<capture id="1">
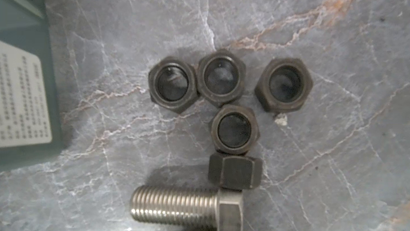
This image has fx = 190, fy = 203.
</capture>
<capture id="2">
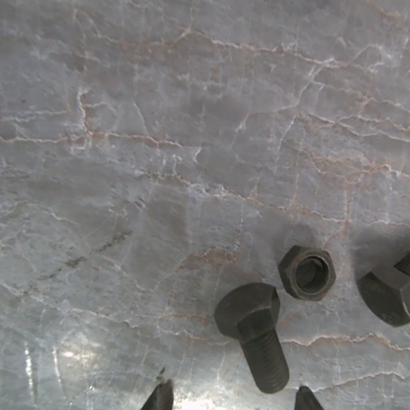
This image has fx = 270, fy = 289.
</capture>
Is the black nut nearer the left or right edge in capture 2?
right

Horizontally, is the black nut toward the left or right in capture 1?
right

